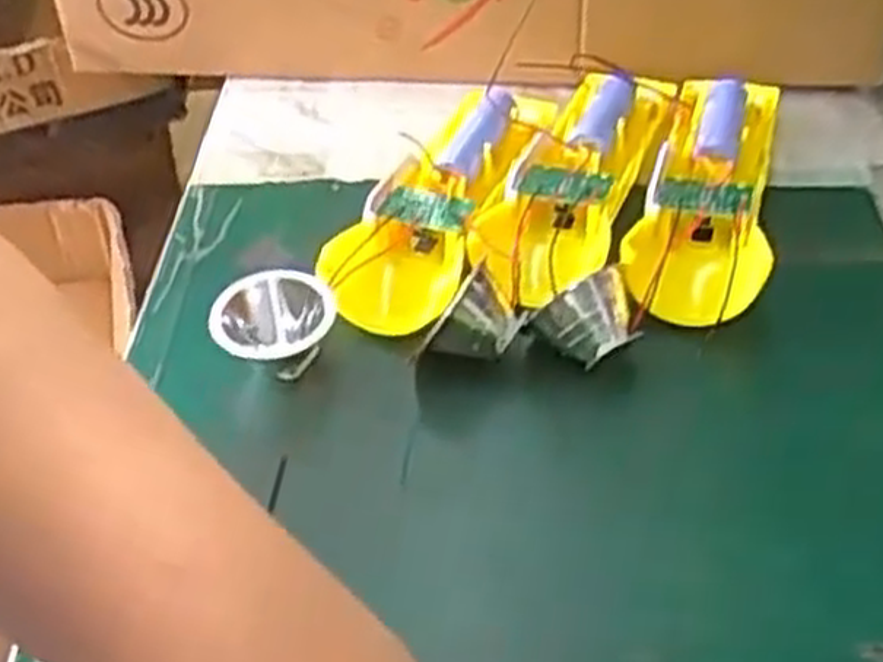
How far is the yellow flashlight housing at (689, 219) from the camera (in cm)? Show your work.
Opposite edges: (703, 80), (694, 327)
True size ≈ 10.1 cm
Size in the image = sqrt((703 - 694)^2 + (327 - 80)^2) = 247 px
Focal length ≈ 1140 px
Depth = focal length * true size / size in the image = 1140 * 10.1 / 247 = 46.6 cm
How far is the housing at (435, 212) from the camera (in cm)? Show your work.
Opposite edges: (539, 98), (347, 321)
True size ≈ 12.2 cm
Size in the image = sqrt((539 - 347)^2 + (321 - 98)^2) = 294 px
Depth = focal length * true size / size in the image = 1140 * 12.2 / 294 = 47.3 cm
